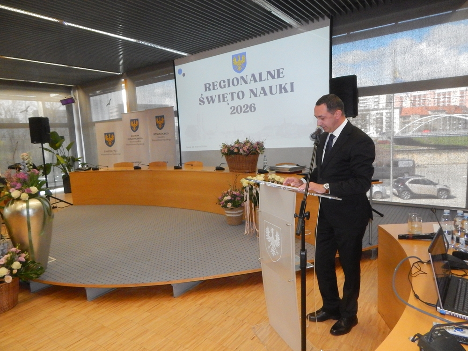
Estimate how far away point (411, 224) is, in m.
2.260
